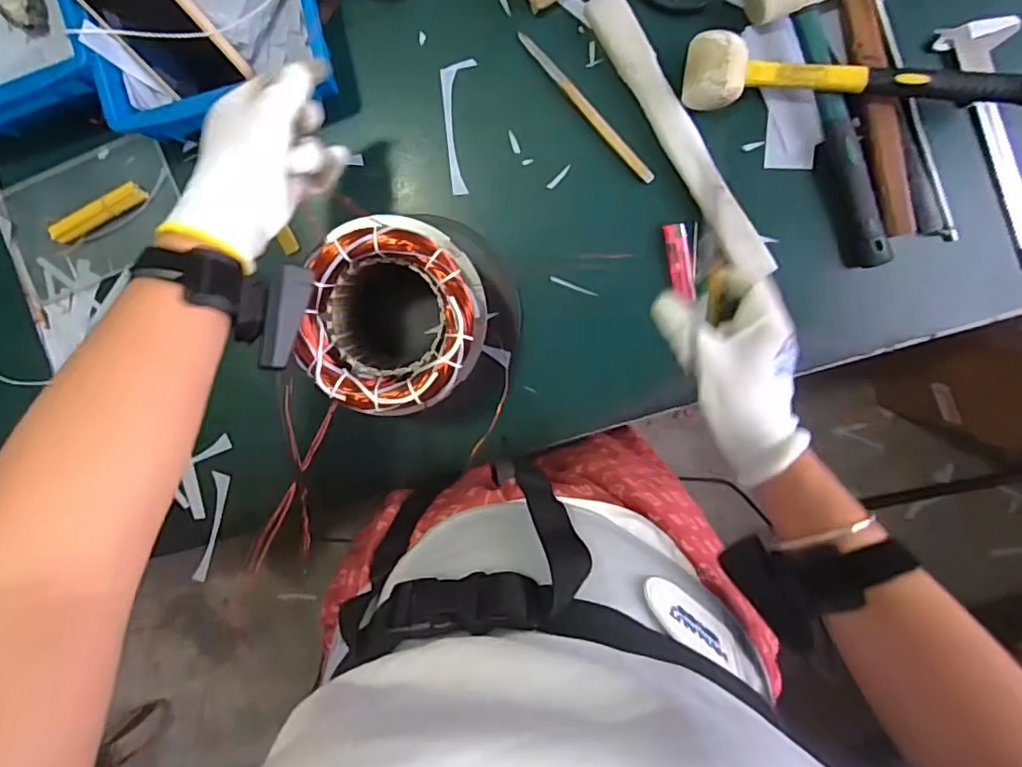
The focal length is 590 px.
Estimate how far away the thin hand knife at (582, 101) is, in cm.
54.8
